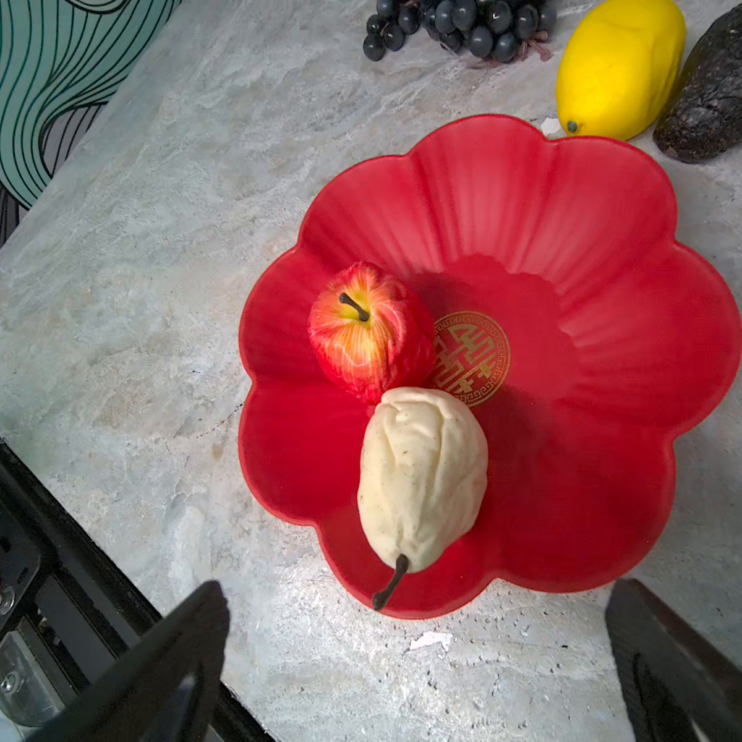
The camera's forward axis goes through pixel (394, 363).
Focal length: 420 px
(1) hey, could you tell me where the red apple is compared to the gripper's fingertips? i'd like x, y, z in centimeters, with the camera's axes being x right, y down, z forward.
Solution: (-2.2, -7.2, 11.3)
